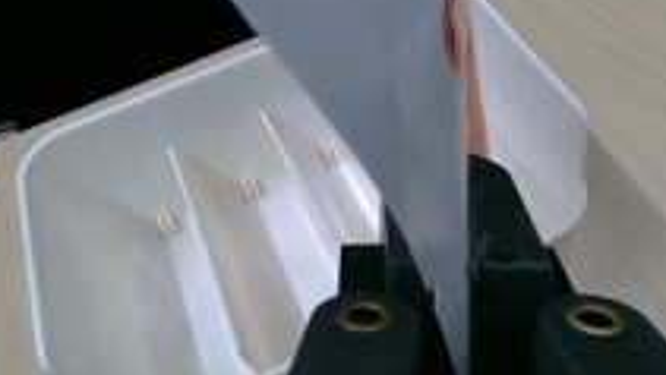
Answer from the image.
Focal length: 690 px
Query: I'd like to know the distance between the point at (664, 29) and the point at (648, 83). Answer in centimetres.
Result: Roughly 5.0 centimeters
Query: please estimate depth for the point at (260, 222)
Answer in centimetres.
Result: Roughly 38.6 centimeters
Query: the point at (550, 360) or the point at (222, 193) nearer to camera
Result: The point at (550, 360)
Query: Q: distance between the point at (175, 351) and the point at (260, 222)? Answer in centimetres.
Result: Roughly 8.2 centimeters
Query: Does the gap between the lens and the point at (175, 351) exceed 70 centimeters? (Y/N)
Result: N
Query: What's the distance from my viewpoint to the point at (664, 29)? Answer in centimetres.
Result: Roughly 42.1 centimeters
